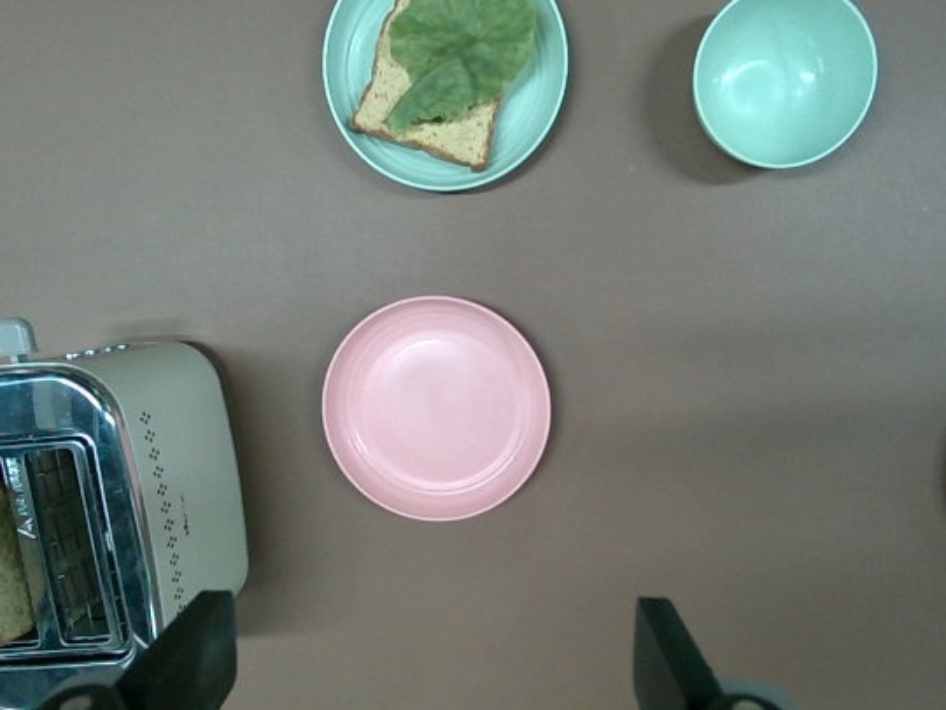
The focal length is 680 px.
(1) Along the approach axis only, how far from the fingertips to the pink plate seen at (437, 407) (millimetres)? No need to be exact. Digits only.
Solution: 443
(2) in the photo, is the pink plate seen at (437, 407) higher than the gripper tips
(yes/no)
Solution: yes
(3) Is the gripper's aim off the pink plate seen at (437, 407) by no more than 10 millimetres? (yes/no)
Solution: no
